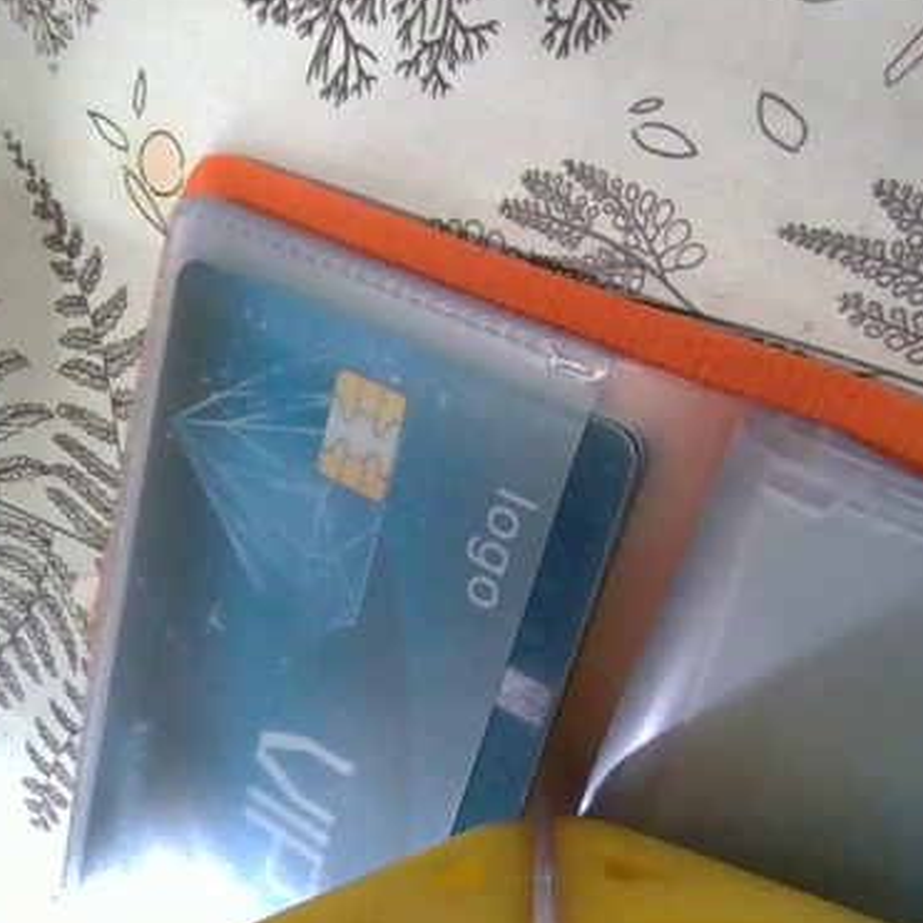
Is the card holder near x=832, y=640's pixel x-coordinate greater than half the image width?
Yes.

Measuring x from the photo's centre, increasing to the right, is the card holder near x=832, y=640's horizontal error negative or positive?
Positive.

